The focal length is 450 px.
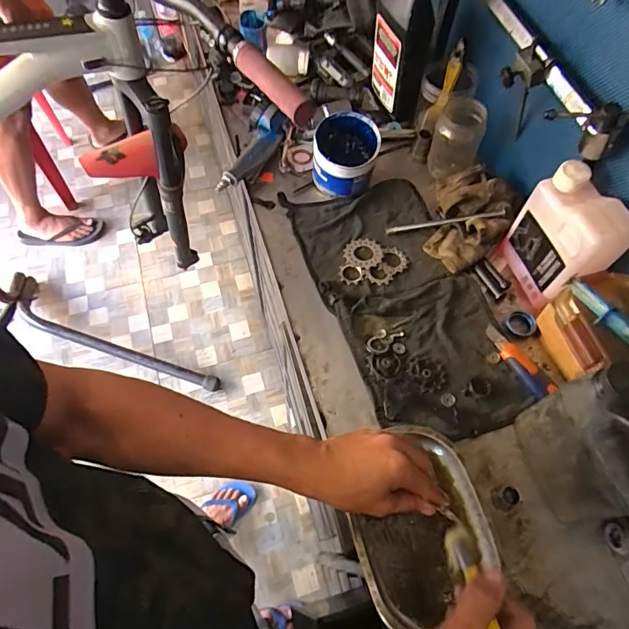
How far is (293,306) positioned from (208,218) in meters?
1.235

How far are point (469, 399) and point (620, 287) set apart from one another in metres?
0.219

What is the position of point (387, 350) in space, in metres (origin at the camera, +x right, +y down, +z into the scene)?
(0.101, 0.050, 0.619)

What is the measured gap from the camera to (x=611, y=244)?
1.704ft

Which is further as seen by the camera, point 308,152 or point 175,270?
point 175,270

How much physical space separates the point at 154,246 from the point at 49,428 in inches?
53.78

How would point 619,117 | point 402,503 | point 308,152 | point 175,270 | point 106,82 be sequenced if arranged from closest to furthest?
point 402,503
point 619,117
point 308,152
point 175,270
point 106,82

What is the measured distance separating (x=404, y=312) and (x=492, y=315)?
0.414ft

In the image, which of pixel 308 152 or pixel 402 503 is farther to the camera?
pixel 308 152

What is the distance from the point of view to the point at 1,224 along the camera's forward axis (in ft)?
5.490

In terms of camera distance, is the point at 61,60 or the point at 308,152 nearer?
the point at 61,60

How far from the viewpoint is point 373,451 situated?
0.429 metres

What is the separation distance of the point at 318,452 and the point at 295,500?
969mm

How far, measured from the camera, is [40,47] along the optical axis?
0.644 metres

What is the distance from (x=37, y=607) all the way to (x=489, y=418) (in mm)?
519

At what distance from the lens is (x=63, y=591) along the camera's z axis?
22.1 cm

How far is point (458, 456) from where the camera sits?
21.30 inches

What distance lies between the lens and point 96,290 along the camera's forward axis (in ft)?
5.237

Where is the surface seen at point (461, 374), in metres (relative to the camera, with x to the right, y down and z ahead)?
(0.199, 0.081, 0.610)

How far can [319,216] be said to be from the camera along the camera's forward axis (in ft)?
2.379

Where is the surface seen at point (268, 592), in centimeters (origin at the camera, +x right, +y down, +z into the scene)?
(-12.5, 74.6, 120.9)

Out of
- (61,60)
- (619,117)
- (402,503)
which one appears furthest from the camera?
(61,60)

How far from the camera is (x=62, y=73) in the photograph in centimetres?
67.8
